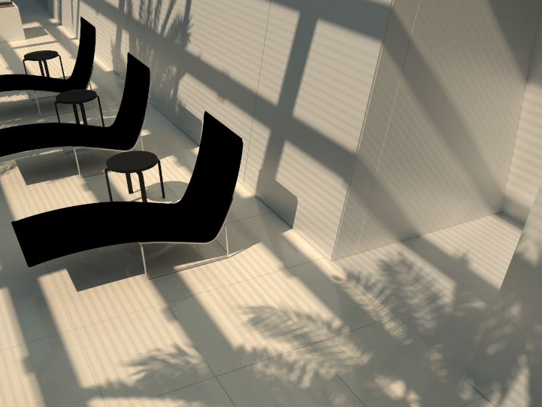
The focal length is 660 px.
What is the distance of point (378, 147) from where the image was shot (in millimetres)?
6026

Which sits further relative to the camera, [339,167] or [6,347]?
[339,167]

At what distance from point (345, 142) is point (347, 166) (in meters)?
0.22

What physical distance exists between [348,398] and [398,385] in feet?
1.31

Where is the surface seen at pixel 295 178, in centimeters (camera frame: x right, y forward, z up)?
(26, 687, 24)

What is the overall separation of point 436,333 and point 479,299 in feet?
2.24

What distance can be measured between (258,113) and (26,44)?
29.2 ft

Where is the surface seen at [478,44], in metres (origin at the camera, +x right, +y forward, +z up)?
(1.82, 6.09, 1.37)

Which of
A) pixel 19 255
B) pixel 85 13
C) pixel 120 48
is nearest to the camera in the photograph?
pixel 19 255

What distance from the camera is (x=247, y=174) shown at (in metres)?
7.84

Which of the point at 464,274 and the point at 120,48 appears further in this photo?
the point at 120,48

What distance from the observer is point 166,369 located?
4923 mm

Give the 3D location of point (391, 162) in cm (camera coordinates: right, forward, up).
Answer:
(110, 616, 37)

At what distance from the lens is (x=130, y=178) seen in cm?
776

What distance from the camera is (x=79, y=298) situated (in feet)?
19.2

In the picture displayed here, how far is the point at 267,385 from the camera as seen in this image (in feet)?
15.5

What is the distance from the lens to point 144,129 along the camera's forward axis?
9.77m

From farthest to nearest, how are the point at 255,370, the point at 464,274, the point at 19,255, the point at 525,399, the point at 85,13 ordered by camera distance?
1. the point at 85,13
2. the point at 19,255
3. the point at 464,274
4. the point at 255,370
5. the point at 525,399

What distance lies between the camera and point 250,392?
15.3ft

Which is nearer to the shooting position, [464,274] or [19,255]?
[464,274]

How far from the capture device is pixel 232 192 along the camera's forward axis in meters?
6.17

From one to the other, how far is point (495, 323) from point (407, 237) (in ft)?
7.30

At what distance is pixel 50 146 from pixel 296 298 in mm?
3884
